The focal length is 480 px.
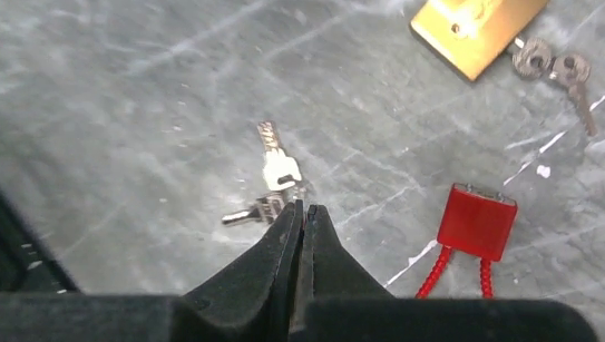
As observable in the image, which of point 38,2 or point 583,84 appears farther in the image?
point 38,2

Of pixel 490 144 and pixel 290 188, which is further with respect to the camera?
pixel 290 188

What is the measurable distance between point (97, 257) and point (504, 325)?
31.6 cm

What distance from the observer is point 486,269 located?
9.81 inches

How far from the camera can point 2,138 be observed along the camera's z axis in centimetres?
32.2

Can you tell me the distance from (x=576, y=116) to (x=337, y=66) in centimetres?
13.0

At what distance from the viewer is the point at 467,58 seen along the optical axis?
0.242 m

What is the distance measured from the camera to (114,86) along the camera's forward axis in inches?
11.89

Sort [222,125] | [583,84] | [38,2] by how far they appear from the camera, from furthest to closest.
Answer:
[38,2], [222,125], [583,84]

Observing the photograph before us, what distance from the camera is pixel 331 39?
0.889ft

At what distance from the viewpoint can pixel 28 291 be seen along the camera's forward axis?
0.319 m

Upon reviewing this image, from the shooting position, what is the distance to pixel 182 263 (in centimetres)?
29.8

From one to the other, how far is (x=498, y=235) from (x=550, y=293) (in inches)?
1.96

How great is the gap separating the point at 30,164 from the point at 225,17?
16.0 cm

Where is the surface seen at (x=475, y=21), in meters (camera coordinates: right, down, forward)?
(0.088, -0.076, 0.239)

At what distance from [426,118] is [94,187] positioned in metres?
0.208

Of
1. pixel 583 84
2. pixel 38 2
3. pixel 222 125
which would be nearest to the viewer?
pixel 583 84

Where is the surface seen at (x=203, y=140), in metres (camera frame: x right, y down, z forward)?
(-0.059, -0.018, 0.291)

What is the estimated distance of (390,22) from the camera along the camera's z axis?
26.3 centimetres

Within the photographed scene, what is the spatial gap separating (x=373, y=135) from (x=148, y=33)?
15.0cm

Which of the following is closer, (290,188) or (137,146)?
(290,188)

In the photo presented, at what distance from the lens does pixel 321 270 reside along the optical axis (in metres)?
0.092

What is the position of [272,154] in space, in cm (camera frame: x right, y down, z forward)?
(-1.7, -1.0, 28.0)
